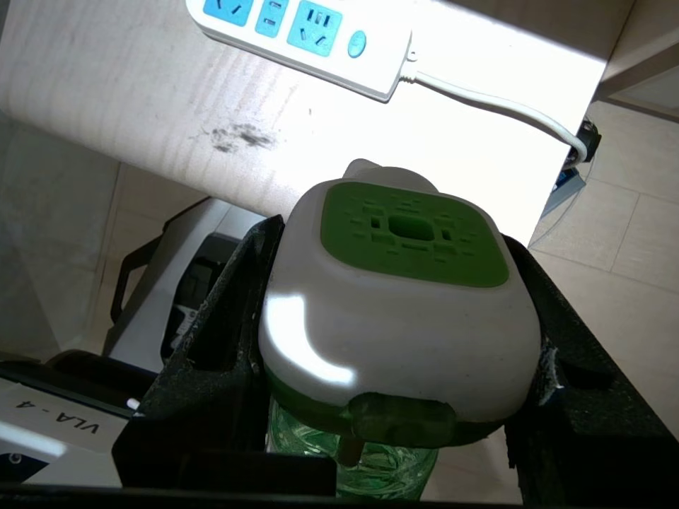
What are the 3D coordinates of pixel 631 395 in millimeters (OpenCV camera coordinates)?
(47, 22, 71)

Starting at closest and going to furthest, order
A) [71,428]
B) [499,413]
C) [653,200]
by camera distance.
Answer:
[499,413] → [71,428] → [653,200]

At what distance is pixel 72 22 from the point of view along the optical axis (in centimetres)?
37.9

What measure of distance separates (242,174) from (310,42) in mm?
116

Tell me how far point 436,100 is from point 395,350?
1.046 ft

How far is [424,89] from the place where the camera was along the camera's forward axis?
0.354 meters

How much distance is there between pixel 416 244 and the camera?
8.5 centimetres

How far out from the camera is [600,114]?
1.005 metres

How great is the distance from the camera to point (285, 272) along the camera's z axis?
0.081m

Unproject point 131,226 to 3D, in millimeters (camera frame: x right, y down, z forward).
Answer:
(-546, -74, 1207)

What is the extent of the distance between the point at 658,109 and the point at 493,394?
44.81 inches

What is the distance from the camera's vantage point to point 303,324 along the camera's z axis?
7.5 cm

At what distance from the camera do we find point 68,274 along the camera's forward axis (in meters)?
1.266

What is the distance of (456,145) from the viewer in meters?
0.355

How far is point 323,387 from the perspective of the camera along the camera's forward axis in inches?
2.96

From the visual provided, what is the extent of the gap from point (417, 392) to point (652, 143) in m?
1.187

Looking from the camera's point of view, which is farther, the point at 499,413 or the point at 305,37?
the point at 305,37

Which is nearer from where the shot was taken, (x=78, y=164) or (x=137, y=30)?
(x=137, y=30)

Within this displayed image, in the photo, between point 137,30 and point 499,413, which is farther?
point 137,30

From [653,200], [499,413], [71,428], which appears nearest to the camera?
[499,413]

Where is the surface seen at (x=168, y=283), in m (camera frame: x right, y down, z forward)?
(-0.349, 0.060, 0.942)

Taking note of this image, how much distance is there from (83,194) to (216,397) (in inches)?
52.37

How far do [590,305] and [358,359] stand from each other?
3.834 ft
